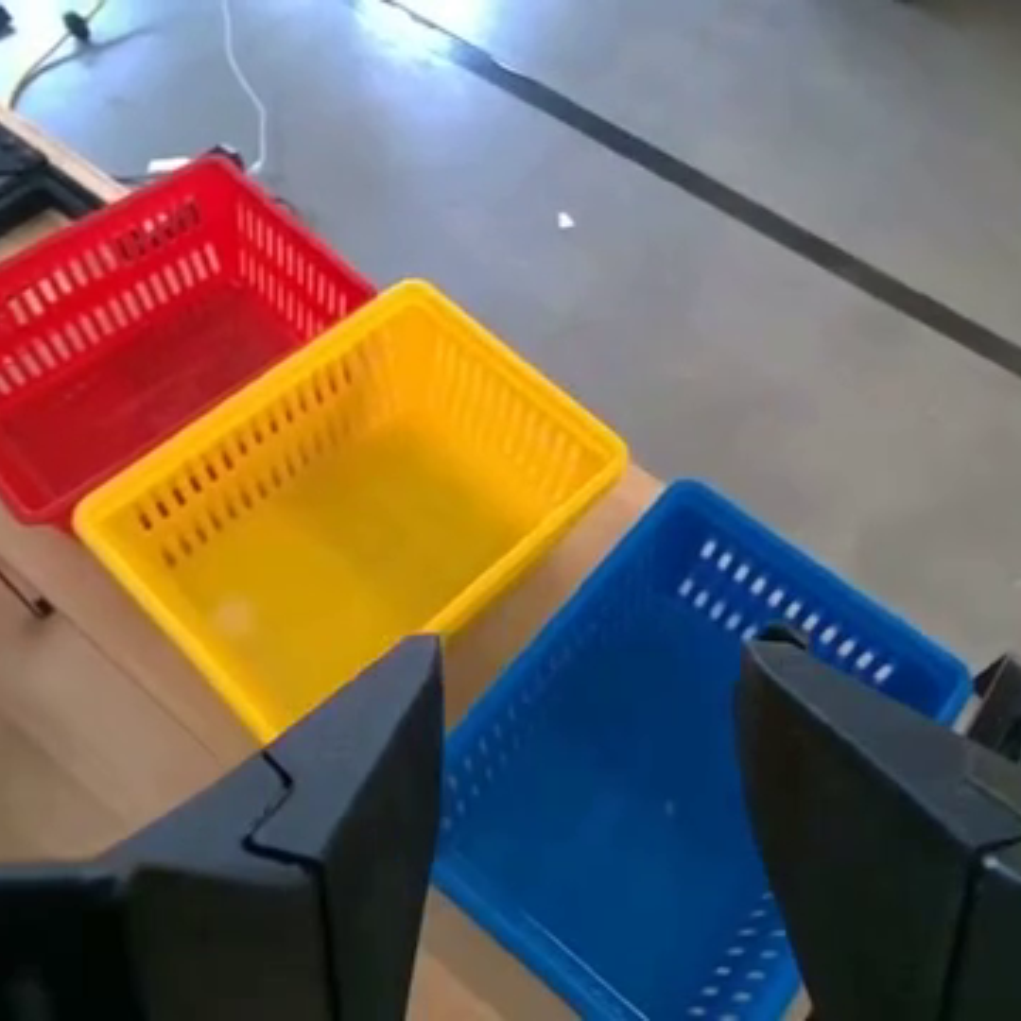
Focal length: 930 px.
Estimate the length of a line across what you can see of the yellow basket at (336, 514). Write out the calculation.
True size ~ 15.2 cm
Edge pixels: (168, 635), (541, 375)
Apparent size = sqrt((541 - 168)**2 + (635 - 375)**2) = 455 px
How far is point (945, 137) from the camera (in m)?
2.176
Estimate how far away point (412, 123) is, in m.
2.039
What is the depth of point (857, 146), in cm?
213.7
